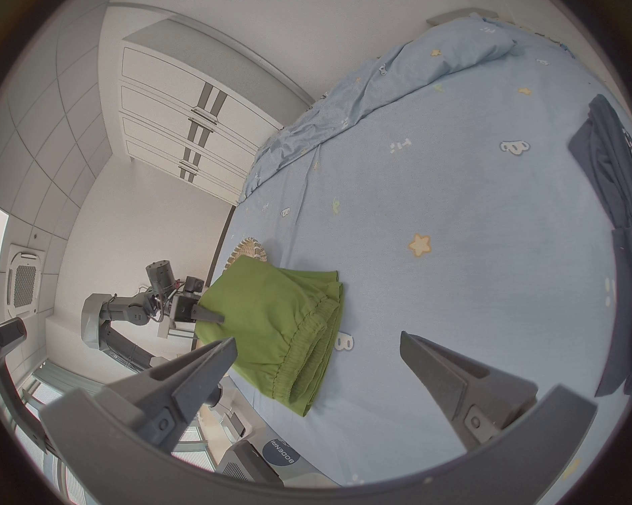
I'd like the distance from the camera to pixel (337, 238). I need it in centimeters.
36.6 centimeters
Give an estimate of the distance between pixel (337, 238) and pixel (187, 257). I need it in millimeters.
2948 millimeters
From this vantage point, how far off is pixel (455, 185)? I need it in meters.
0.218 meters
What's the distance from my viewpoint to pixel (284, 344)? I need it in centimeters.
26.1 centimeters
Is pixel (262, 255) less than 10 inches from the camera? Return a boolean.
false
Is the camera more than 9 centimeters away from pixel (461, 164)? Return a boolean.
true
